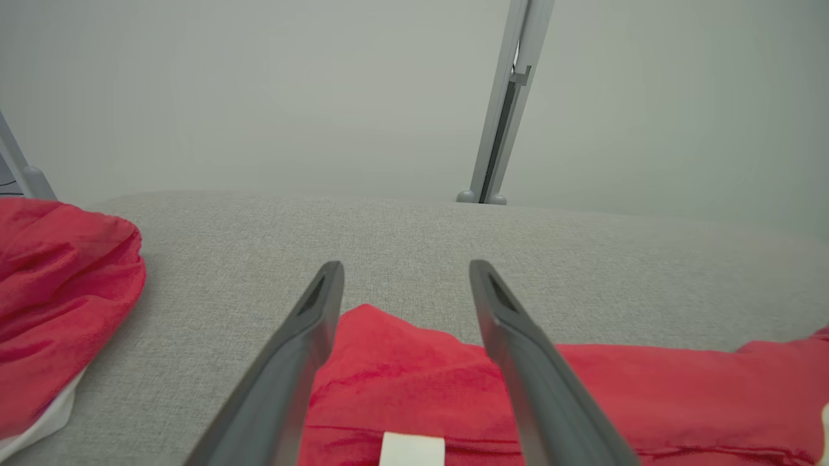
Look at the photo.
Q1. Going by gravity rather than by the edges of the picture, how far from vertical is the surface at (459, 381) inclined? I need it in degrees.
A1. 63

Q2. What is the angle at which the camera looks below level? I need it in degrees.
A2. 31

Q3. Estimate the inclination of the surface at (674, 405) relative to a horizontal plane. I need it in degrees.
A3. 19

